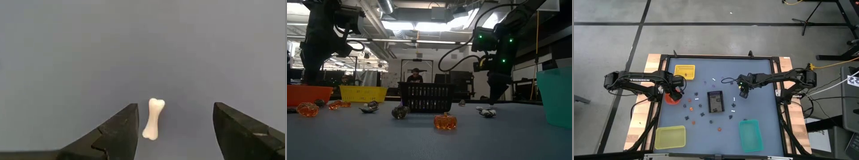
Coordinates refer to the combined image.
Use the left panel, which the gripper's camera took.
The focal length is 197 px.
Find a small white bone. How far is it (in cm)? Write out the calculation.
Position in the image: (153, 119)
Edge pixels: (149, 139), (157, 99)
Apparent span = √((157 − 149)² + (139 − 99)²) = 41 px
True span ≈ 2.5 cm
Distance = focal length × true span ÷ apparent span = 197 × 2.5 ÷ 41 = 12.0 cm
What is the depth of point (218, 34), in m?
0.125
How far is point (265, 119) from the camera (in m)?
0.134
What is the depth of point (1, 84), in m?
0.107
